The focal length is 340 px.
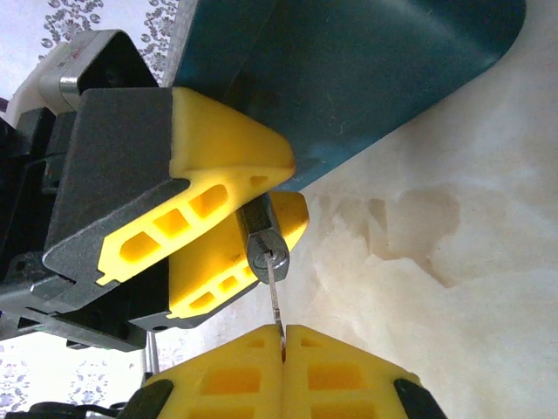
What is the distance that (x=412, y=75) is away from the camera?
0.097 m

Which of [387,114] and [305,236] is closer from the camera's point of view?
[387,114]

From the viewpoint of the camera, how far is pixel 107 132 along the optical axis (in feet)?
0.291

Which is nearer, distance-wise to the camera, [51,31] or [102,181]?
[102,181]

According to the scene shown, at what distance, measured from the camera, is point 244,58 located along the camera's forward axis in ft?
0.291

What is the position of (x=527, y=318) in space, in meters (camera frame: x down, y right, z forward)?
(0.024, 0.056, 0.076)

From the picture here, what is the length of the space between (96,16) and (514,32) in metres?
0.633

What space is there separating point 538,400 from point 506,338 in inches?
0.51

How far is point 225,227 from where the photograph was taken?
0.385 ft

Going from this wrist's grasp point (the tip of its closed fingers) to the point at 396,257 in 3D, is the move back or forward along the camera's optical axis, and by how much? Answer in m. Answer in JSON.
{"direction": "forward", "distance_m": 0.022}

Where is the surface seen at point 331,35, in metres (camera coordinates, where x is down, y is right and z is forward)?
(-0.043, 0.013, 0.082)

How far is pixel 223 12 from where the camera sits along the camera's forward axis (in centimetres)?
7.4

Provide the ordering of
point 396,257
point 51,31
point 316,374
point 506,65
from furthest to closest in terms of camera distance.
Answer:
1. point 51,31
2. point 396,257
3. point 506,65
4. point 316,374

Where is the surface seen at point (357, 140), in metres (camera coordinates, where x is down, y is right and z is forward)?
(-0.028, 0.030, 0.133)

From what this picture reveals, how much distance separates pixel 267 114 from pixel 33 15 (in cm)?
60.2

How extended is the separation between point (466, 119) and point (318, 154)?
5.7 cm

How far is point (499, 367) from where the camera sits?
0.080 metres

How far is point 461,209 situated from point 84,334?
0.122 meters

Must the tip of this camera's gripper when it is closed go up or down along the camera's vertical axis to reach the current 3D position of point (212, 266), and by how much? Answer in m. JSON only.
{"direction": "up", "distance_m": 0.017}

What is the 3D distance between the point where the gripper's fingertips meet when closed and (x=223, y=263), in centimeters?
3.4

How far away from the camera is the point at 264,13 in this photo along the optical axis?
0.246 ft

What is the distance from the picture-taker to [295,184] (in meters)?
0.174

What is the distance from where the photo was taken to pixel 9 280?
3.48 inches

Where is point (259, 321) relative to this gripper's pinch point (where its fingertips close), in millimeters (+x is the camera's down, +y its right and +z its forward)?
(28, -12, 106)

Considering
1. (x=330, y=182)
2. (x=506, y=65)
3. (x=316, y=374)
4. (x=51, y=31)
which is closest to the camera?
(x=316, y=374)

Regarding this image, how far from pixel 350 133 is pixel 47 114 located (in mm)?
104
